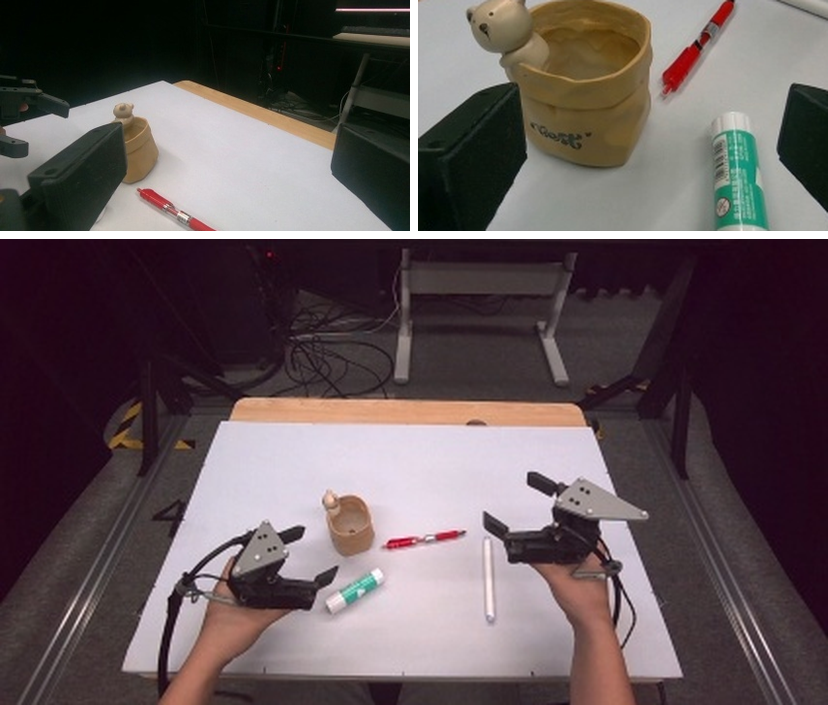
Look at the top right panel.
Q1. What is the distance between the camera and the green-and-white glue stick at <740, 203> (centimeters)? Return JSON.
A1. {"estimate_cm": 15.3}

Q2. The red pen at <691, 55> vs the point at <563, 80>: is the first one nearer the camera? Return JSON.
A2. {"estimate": false}

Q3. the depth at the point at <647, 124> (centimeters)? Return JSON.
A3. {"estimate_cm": 22.1}

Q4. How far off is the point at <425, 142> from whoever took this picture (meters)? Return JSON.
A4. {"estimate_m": 0.067}

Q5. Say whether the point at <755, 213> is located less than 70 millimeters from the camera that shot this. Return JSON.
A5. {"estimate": false}

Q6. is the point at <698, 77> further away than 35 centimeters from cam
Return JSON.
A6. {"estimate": false}

